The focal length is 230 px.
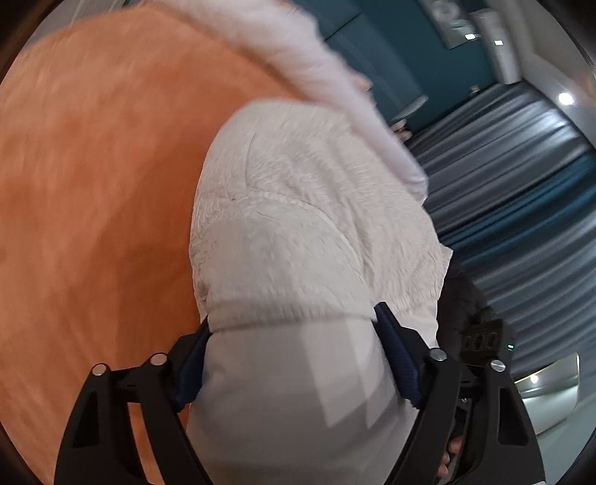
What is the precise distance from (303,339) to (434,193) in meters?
1.976

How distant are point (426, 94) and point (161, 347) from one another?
2.413 m

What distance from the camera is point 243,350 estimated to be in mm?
83

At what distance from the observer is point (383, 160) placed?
0.947 m

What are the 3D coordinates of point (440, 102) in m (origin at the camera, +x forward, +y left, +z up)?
(1.577, -1.362, 1.463)

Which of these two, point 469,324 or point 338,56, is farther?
point 338,56

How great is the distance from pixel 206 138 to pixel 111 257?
237 millimetres

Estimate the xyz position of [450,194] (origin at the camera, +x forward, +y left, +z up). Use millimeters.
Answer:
(1522, -1201, 472)

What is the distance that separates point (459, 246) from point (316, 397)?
5.651 feet

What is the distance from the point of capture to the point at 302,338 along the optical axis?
0.084 meters

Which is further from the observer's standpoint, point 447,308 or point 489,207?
point 489,207

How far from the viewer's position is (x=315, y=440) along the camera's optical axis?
62 millimetres

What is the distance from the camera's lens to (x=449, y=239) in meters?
1.448

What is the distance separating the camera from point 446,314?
1.940 feet

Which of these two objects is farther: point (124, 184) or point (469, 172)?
point (469, 172)

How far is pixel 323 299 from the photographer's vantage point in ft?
0.305

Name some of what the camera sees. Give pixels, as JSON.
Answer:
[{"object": "orange worktop", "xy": [93, 187]}, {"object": "white garment", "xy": [298, 224]}]

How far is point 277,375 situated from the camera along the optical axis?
2.99 inches
